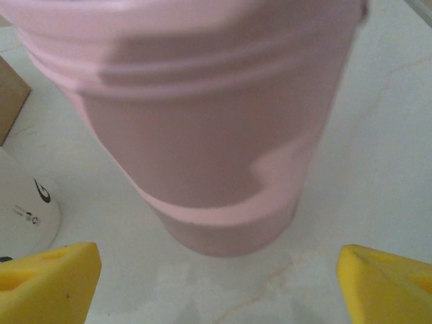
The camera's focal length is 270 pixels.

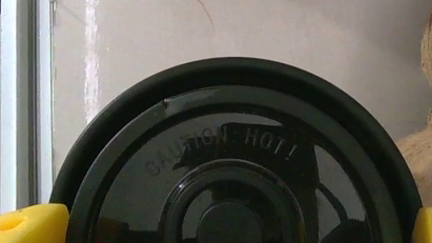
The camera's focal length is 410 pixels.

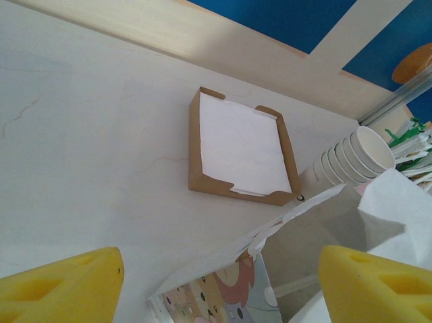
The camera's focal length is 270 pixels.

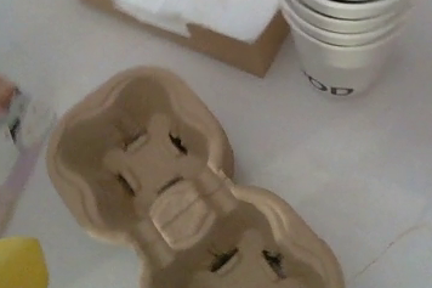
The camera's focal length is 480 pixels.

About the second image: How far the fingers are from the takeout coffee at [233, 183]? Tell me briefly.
13 mm from the fingertips.

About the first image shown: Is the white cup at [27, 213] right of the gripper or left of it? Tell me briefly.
I'd say left.

